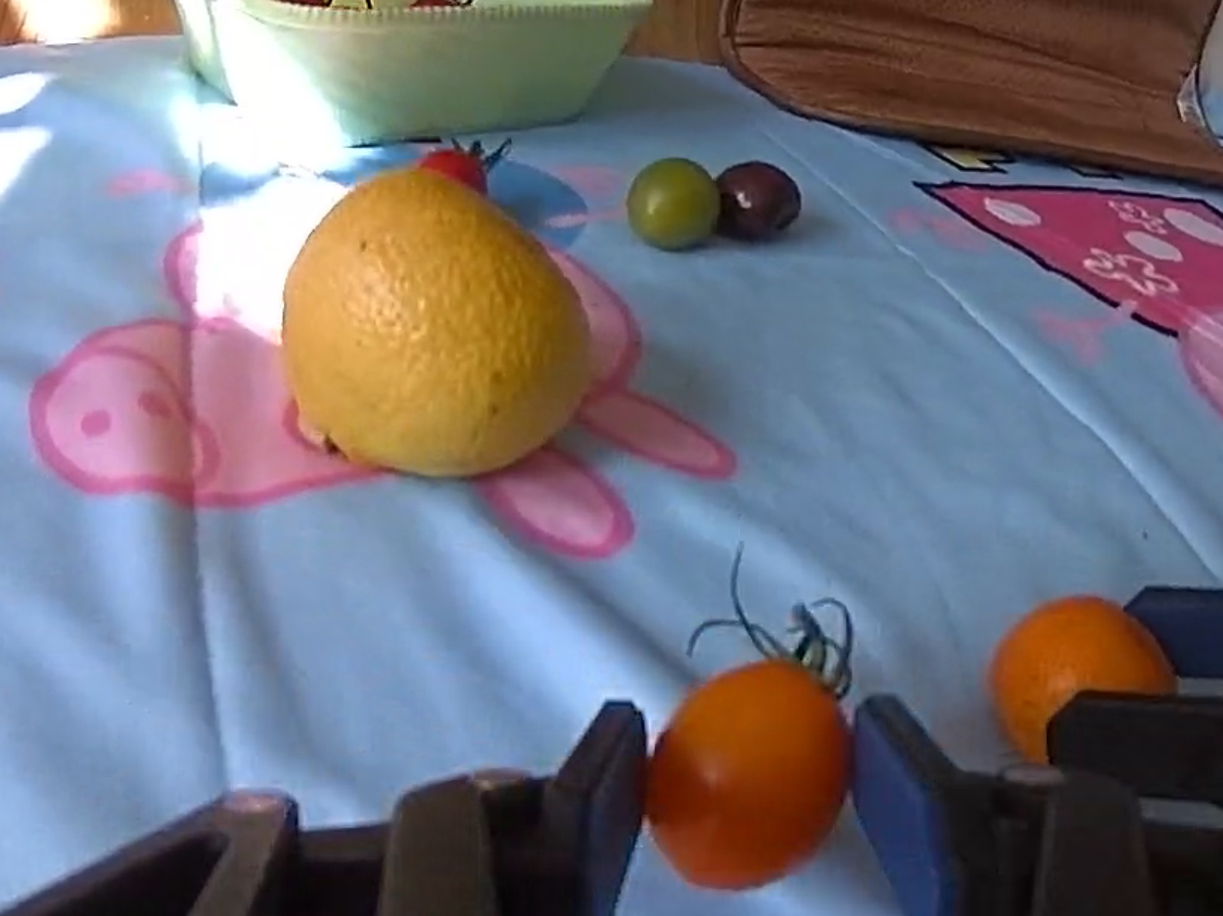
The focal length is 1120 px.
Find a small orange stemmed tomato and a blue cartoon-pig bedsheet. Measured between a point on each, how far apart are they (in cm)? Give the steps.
Small orange stemmed tomato: pixel (748, 773), depth: about 13.8 cm
Blue cartoon-pig bedsheet: pixel (1039, 399), depth: about 32.5 cm
Offset across the image: about 10.2 cm
Depth offset = 32.5 - 13.8 = 18.7 cm
Straight-line distance = sqrt(offset across the image^2 + depth offset^2) = sqrt(10.2^2 + 18.7^2) = 21.3 cm
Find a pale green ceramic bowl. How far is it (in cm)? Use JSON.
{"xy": [419, 63], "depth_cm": 35.5}
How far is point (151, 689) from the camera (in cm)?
16.7
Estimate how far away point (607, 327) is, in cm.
29.7
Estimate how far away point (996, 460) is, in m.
0.293
